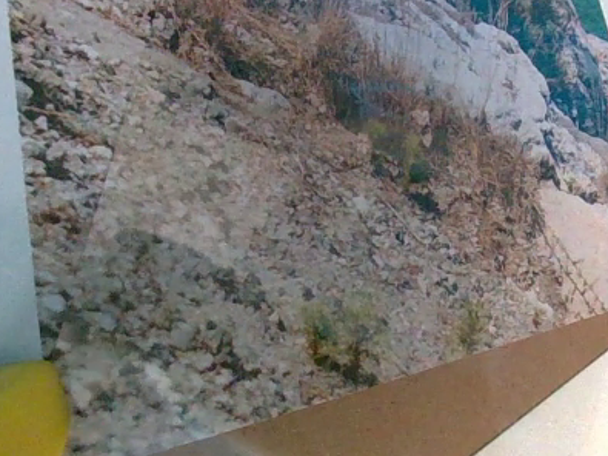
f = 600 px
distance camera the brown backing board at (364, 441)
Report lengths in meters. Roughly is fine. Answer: 0.13 m.
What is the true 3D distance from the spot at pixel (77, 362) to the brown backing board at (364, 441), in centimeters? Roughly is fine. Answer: 6 cm.
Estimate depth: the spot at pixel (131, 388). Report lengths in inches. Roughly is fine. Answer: 4 in.
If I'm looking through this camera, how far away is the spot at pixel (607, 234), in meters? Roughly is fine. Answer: 0.16 m.
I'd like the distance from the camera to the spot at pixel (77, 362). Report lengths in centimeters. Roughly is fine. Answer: 10 cm.
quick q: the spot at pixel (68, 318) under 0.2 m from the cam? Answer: Yes.
